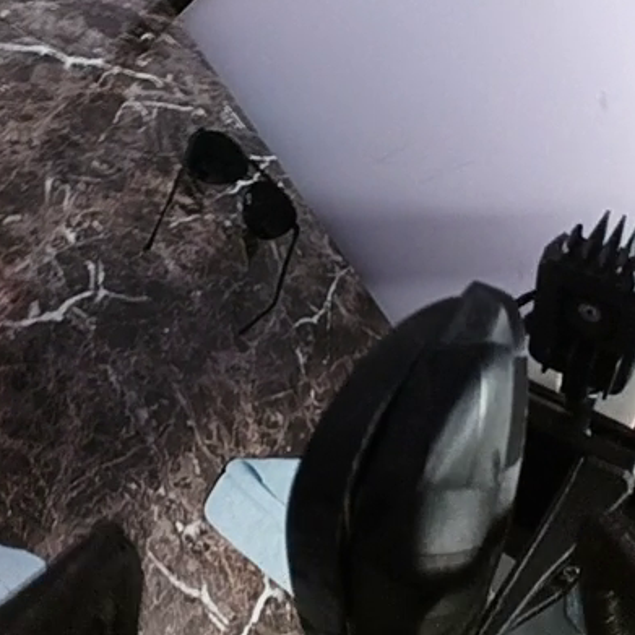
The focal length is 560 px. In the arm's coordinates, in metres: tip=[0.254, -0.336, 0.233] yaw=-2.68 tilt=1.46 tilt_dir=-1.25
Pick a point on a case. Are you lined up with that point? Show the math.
Case: at (410, 484)
Going straight down, the gripper lands at: (362, 554)
Offset right in the picture ≈ -0.020 m (measured parallel to the ground, though from here the point appears right of the landing spot)
Offset up in the picture ≈ -0.004 m
Picture right, in the arm's axes = (cos(yaw), sin(yaw)) = (cos(-2.68), sin(-2.68)) = (-0.895, -0.445)
Picture up, in the arm's axes = (-sin(yaw), cos(yaw)) = (0.445, -0.895)
Move = offset right × picture right + offset up × picture up = -0.020 × (-0.895, -0.445) + (-0.004) × (0.445, -0.895) = (0.016, 0.012) m
New position = tip + move = (0.254, -0.336) + (0.016, 0.012) = (0.270, -0.324) m
Distance to move = √(0.016² + 0.012²) = 0.02000 m
Lined up (within 0.02 m)? 0.02000 ≥ 0.02, so no
